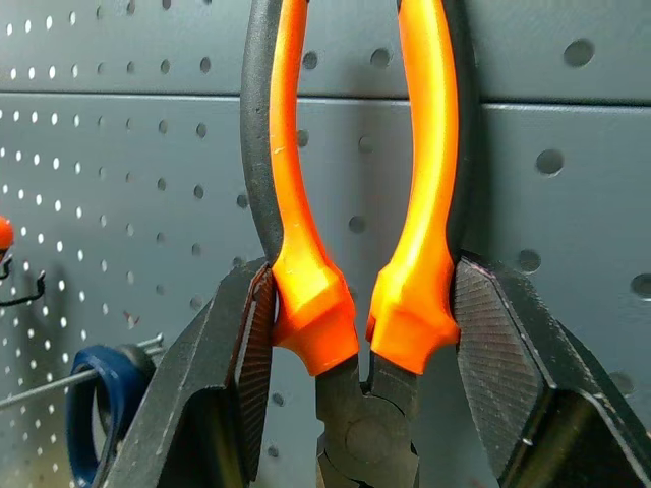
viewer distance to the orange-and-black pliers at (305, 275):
8.3cm.
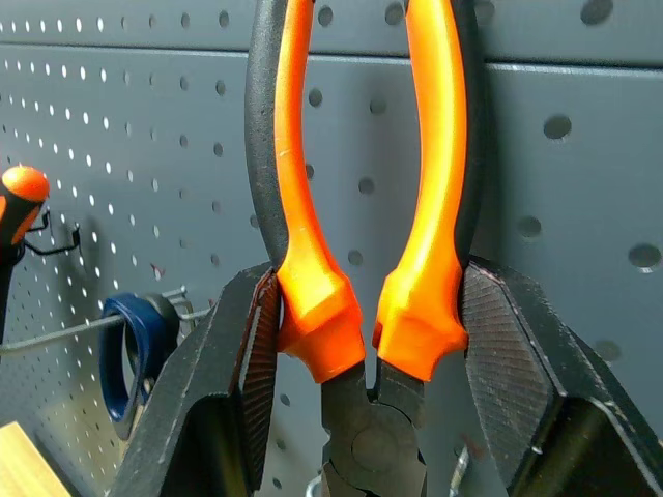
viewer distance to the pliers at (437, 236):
8.5cm.
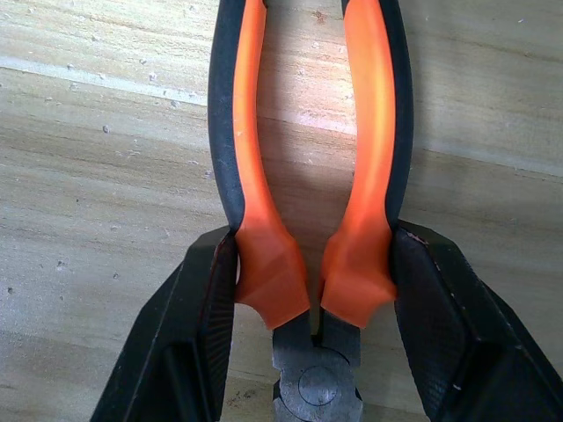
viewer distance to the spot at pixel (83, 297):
10.5cm.
